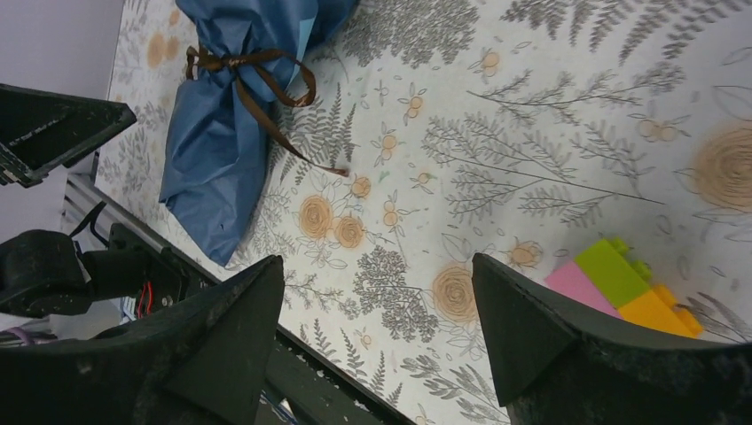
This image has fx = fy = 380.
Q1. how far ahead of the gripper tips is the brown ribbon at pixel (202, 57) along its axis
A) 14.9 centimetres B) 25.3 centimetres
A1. B

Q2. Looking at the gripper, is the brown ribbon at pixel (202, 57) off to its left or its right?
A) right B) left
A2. B

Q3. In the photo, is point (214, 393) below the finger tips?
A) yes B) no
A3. A

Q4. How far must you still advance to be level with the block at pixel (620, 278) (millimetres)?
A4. 18 millimetres

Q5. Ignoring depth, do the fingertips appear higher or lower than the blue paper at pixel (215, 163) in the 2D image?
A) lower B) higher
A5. A

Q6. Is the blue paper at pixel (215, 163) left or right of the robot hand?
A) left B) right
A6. A

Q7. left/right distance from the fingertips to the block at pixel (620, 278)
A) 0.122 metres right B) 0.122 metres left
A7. A

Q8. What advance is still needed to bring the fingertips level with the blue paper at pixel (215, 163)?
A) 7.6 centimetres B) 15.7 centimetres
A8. B

